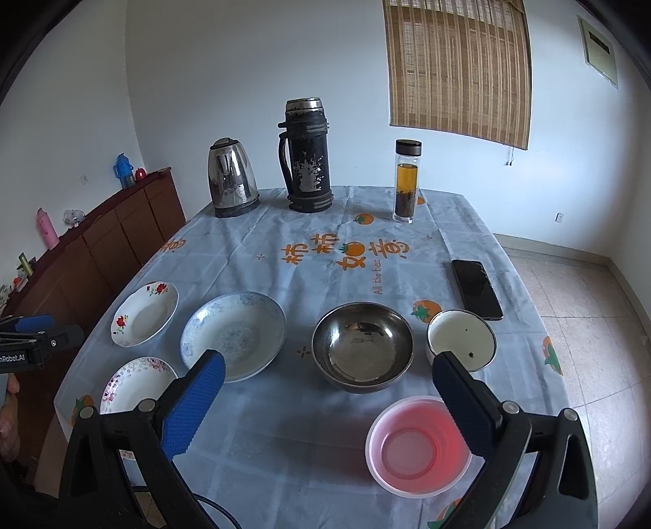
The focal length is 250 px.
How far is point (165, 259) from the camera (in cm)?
58.8
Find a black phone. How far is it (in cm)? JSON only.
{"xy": [480, 300], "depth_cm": 39.9}
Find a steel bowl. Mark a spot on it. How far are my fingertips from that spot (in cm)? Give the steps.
Where the fingertips would meet: at (330, 348), depth: about 12.9 cm
Steel bowl: at (362, 344), depth: about 32.7 cm
Ahead = object depth - fingertip depth = 32.7 - 12.9 = 19.8 cm
Right of the fingertips: about 4.5 cm
Down from the fingertips: about 5.0 cm
Straight-line distance = sqrt(ahead^2 + right^2 + down^2) = sqrt(19.8^2 + 4.5^2 + 5.0^2) = 20.9 cm
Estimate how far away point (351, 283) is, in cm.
46.6
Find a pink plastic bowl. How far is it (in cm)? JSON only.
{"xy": [417, 451], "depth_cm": 23.3}
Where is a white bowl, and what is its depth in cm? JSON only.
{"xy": [245, 326], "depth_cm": 39.4}
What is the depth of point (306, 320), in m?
0.404
